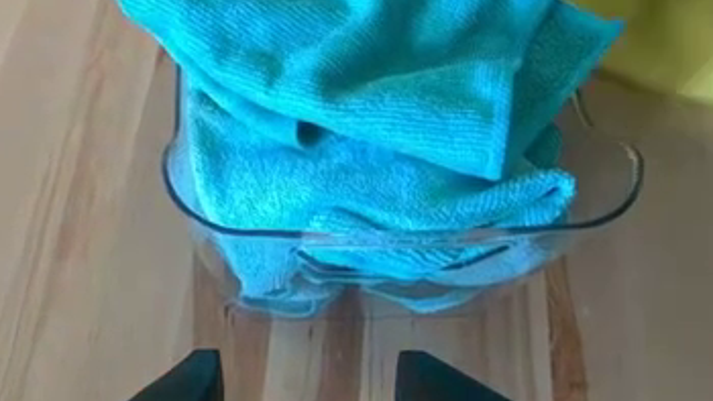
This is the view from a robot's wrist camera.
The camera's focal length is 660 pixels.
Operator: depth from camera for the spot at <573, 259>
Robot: 35.0 cm.
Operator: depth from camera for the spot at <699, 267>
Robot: 35.7 cm.
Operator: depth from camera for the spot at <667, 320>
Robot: 33.9 cm.
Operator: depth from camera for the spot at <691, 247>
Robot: 36.3 cm.
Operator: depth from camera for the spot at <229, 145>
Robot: 25.7 cm.
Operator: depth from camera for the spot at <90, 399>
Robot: 28.1 cm.
